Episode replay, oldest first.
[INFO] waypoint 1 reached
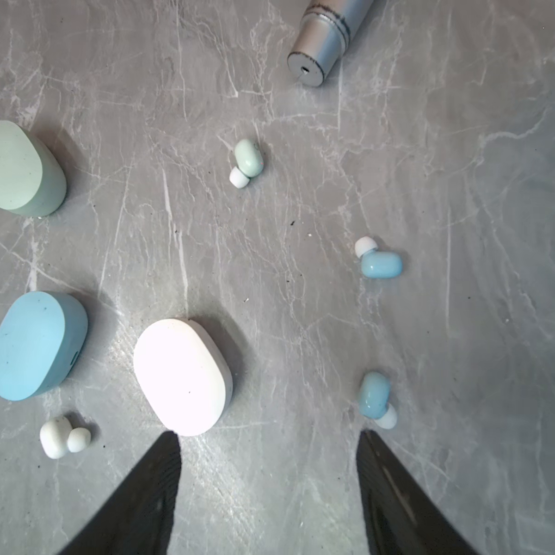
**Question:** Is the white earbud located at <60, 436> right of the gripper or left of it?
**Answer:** left

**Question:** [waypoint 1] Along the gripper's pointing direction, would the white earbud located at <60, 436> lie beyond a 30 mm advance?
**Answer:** yes

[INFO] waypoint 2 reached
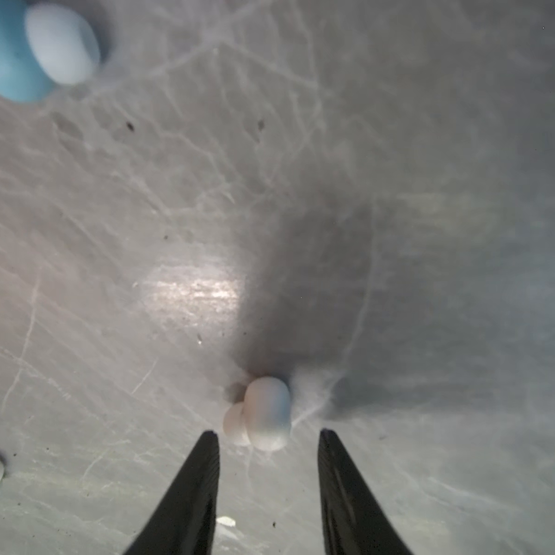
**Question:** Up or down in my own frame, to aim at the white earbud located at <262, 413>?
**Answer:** up

